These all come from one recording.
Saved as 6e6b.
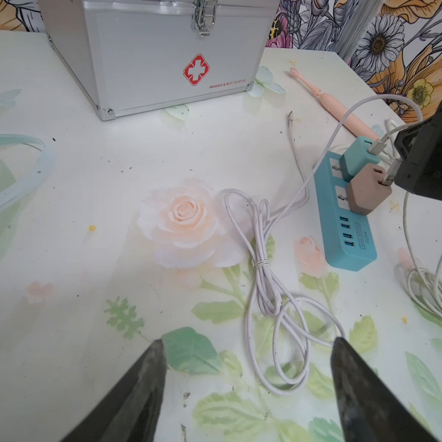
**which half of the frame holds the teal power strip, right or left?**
right

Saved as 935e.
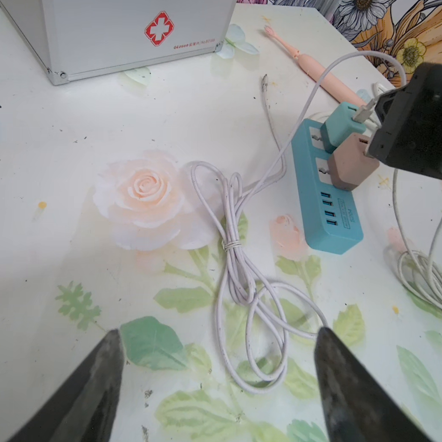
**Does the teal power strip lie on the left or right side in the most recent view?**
right

